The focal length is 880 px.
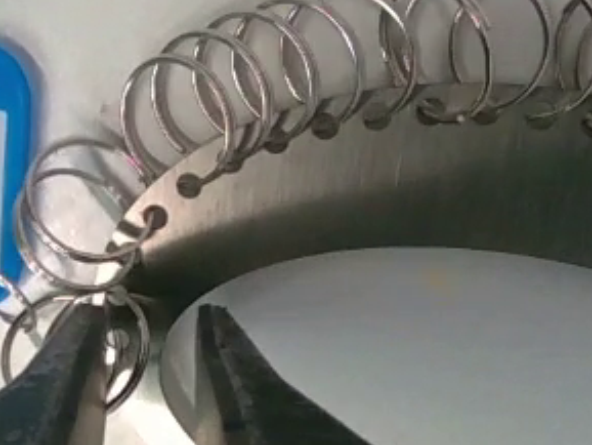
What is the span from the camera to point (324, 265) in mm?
149

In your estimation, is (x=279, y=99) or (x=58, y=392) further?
(x=279, y=99)

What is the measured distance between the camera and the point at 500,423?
0.500ft

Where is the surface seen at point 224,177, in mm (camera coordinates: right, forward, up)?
(-12, 146, 7)

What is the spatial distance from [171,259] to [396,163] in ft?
0.133

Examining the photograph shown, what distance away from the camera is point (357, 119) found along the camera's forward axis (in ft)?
0.468

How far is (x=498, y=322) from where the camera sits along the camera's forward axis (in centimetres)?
14.9

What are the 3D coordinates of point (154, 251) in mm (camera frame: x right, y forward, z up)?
(-25, 150, -5)

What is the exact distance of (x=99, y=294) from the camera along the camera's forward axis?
15.4cm

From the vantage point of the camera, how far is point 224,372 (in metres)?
0.108

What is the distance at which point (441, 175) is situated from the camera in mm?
144

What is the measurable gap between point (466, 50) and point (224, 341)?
59mm

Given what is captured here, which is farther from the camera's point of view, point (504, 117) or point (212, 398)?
point (504, 117)

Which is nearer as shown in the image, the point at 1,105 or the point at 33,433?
the point at 33,433

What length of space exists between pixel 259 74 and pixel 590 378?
0.236 feet

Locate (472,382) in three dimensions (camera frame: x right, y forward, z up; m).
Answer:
(0.028, 0.151, -0.026)

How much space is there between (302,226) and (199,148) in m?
0.021

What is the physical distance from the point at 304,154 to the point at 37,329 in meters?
0.059

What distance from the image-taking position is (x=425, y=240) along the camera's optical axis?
0.480ft

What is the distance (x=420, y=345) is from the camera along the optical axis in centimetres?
15.1
